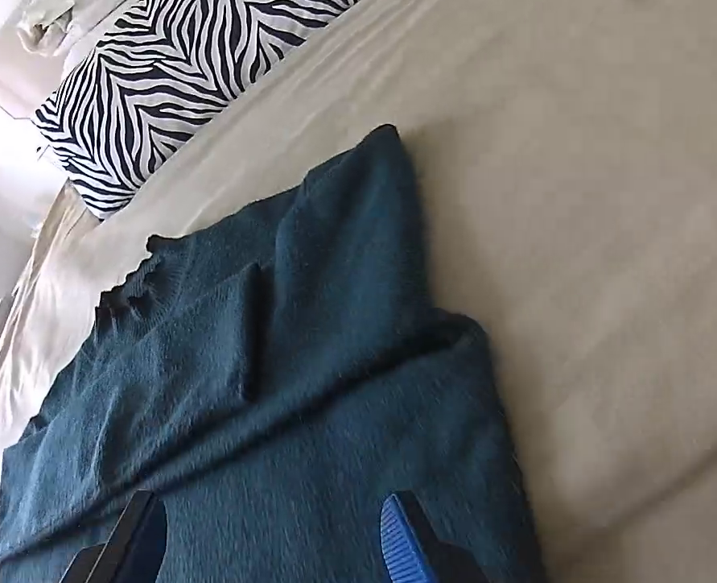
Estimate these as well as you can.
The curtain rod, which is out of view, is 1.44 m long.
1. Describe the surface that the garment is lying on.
It is lying on a beige sheet, on what looks like a bed.
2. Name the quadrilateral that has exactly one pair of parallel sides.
A trapezoid (trapezium)
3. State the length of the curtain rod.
The curtain rod is 1.44 m long.
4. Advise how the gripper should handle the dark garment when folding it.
Pinch an edge of the fabric gently and move it slowly so it doesn't bunch up or stretch.
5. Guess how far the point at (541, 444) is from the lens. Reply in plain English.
Estimated at 14.0 cm.
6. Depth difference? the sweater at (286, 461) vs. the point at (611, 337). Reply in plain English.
The sweater at (286, 461) is farther by 4.8 cm.
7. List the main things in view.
Dark teal knit garment, zebra-print pillow, beige sheet, gripper fingers
